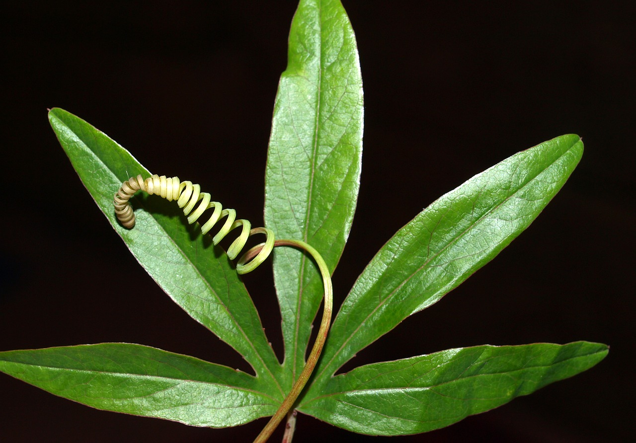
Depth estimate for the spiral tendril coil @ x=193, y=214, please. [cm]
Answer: approximately 12.9 cm
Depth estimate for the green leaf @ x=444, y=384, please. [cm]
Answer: approximately 13.5 cm
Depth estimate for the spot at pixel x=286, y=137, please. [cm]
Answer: approximately 14.4 cm
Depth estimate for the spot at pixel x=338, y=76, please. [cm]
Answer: approximately 14.3 cm
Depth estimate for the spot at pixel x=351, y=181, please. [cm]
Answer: approximately 14.2 cm
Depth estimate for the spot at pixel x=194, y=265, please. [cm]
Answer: approximately 13.9 cm
